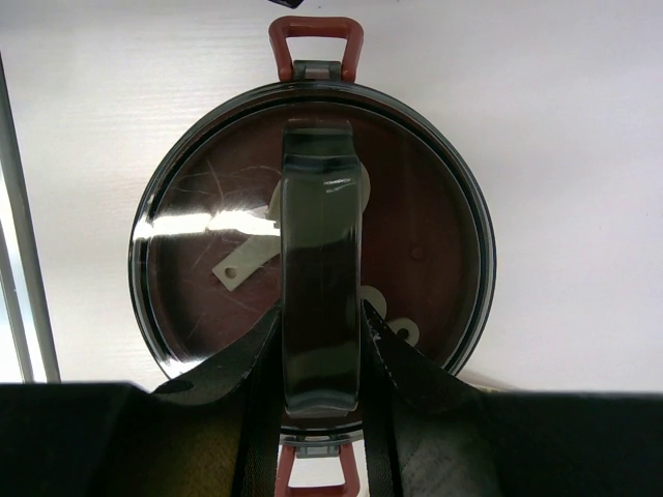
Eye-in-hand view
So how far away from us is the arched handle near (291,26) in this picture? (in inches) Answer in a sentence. Looking through the camera, the arched handle near (291,26) is about 6.2 inches away.
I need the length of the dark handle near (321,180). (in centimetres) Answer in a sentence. The estimate for the length of the dark handle near (321,180) is 9.9 centimetres.
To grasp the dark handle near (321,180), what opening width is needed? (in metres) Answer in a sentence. A gripper closing on the dark handle near (321,180) needs an opening of about 0.023 metres.
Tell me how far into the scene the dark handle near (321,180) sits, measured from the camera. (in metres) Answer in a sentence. The dark handle near (321,180) has a depth from the camera of 0.118 metres.
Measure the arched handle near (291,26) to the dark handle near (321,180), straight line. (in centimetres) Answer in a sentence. Measured point to point, the arched handle near (291,26) and the dark handle near (321,180) are 7.9 centimetres apart.
